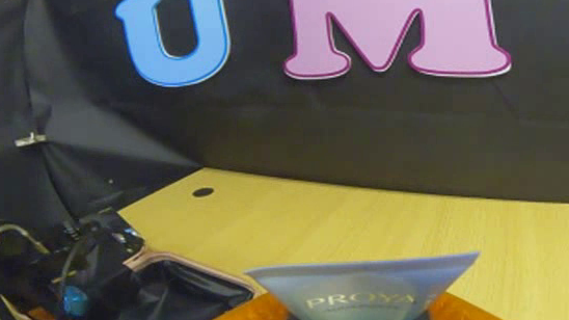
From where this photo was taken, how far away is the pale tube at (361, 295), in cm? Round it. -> 9 cm
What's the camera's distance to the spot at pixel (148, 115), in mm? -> 804 mm
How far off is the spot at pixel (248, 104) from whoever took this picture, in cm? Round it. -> 65 cm
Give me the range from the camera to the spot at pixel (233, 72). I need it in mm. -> 620 mm
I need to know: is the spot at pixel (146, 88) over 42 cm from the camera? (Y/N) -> Y
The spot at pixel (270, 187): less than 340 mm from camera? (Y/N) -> N
